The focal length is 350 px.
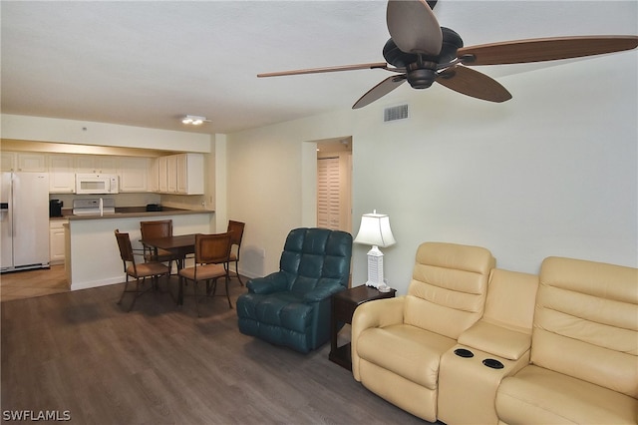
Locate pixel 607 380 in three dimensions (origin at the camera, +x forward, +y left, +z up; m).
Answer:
(1.97, -1.62, -0.94)

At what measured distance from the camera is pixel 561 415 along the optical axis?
1.68 m

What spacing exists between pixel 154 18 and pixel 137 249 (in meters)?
4.43

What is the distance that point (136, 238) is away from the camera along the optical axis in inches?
218

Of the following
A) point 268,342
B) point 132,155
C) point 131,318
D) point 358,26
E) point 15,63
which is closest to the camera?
point 358,26

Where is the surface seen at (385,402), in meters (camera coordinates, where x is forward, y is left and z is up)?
(2.51, -0.48, -1.36)

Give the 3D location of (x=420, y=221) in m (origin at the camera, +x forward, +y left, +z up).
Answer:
(3.37, -0.98, -0.09)

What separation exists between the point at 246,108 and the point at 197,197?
10.5ft

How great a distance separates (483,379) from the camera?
2.01 meters

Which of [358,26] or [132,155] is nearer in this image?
[358,26]

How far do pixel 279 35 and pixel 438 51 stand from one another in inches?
44.4

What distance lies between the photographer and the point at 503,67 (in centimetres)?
256

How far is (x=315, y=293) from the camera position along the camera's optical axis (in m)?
3.19

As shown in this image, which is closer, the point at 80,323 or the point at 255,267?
the point at 80,323

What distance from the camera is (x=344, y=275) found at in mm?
3477

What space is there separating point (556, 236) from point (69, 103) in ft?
15.8

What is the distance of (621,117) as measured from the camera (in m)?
2.30

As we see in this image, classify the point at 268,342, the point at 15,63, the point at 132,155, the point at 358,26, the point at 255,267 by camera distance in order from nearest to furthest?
the point at 358,26
the point at 15,63
the point at 268,342
the point at 255,267
the point at 132,155

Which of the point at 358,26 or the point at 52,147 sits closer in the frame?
the point at 358,26

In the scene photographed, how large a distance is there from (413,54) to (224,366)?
276 centimetres

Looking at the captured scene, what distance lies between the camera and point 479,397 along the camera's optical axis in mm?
2008

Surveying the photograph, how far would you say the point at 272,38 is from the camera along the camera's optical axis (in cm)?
212

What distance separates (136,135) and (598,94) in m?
5.54
